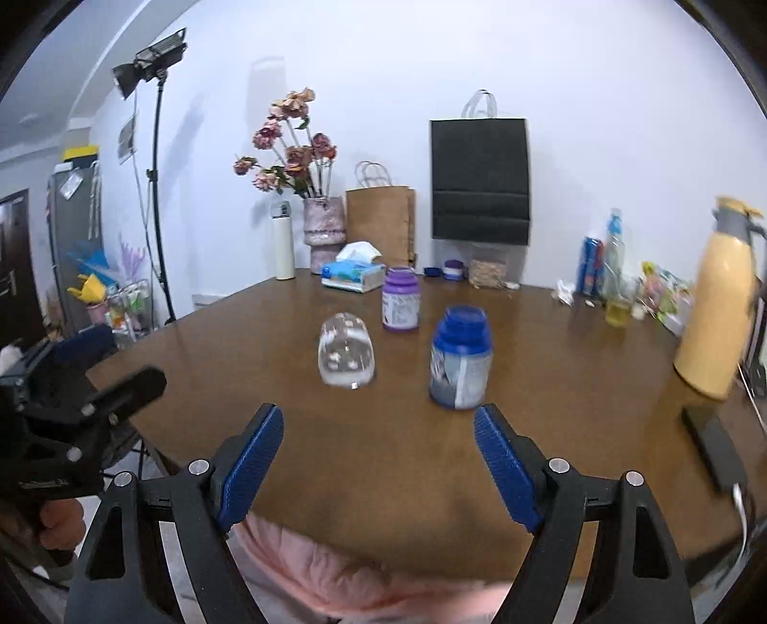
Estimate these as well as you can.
true width of the blue jar at (x=459, y=358) (mm)	61
the blue jar at (x=459, y=358) size along longest axis (mm)	106
greater camera distance (the purple jar at (x=400, y=298), the blue jar at (x=459, y=358))	purple jar
width (the purple jar at (x=400, y=298)) (mm)	61
Euclidean distance the purple jar at (x=400, y=298) to the blue jar at (x=459, y=358) (mm)	204
real length of the purple jar at (x=400, y=298) (mm)	103
